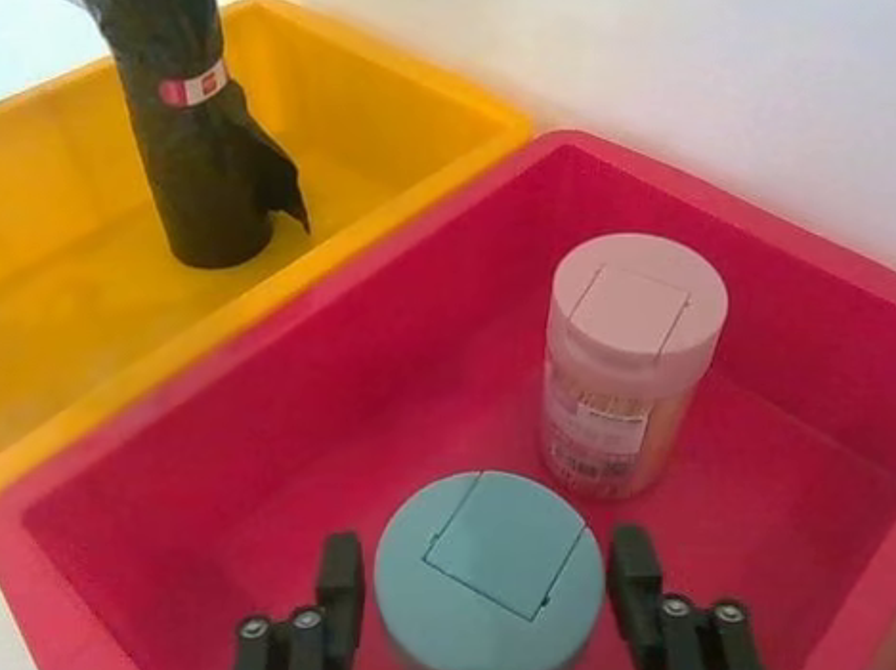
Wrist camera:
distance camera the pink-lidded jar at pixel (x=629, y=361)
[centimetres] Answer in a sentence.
The depth of the pink-lidded jar at pixel (x=629, y=361) is 20.2 centimetres.
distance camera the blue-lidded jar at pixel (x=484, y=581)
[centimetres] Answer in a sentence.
The depth of the blue-lidded jar at pixel (x=484, y=581) is 15.6 centimetres.
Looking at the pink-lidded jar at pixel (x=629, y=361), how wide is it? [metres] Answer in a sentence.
The true width of the pink-lidded jar at pixel (x=629, y=361) is 0.045 metres.
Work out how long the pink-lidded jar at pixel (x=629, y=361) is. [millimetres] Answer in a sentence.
Along its longest axis, the pink-lidded jar at pixel (x=629, y=361) measures 86 millimetres.
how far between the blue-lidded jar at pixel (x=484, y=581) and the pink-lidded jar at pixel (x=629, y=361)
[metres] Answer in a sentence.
The distance of the blue-lidded jar at pixel (x=484, y=581) from the pink-lidded jar at pixel (x=629, y=361) is about 0.077 metres.
